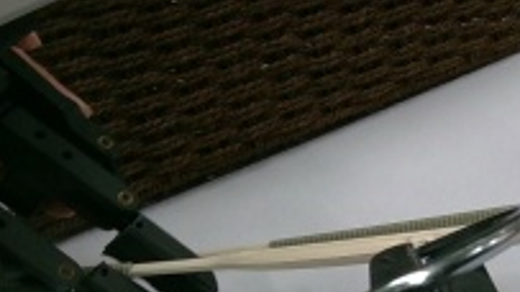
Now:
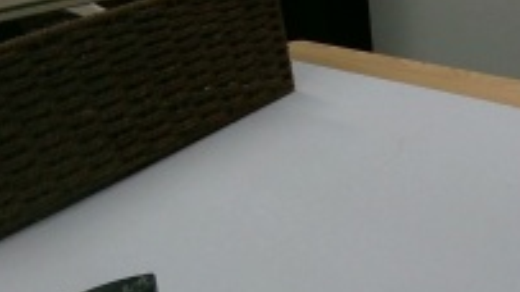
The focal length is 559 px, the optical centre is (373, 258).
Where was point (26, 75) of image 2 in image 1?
out of view
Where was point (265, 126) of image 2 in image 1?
[514, 81]
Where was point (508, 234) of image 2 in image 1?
out of view
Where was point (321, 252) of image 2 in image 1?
out of view
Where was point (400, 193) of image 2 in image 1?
out of view
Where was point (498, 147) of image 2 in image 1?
out of view
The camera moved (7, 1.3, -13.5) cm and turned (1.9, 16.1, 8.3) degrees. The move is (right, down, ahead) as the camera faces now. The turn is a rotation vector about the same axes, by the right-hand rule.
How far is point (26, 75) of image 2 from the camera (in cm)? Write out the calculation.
Match in image 1: out of view, so can't triangulate
Depth by eye ≈ 38.4 cm
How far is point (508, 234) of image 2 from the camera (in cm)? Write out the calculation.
Match in image 1: out of view, so can't triangulate
Depth by eye ≈ 34.2 cm
